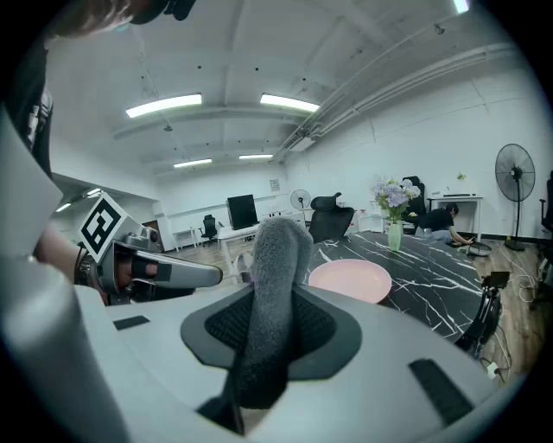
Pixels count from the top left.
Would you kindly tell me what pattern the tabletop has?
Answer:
The tabletop is dark with white, marble-like veins.
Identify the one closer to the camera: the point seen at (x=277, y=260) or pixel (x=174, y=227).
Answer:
the point seen at (x=277, y=260)
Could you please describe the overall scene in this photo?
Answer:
This is a wide, fisheye view of a large white-walled room with bright ceiling lights, desks, office chairs and standing fans. In front of the gripper is a dark table with a pink round item and a vase of flowers on it. A person is crouched low near the wall on the right.
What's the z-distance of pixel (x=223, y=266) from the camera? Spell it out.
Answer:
two hundred fifty-four centimetres
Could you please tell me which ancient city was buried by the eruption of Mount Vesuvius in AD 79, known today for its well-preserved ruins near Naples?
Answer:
Pompeii
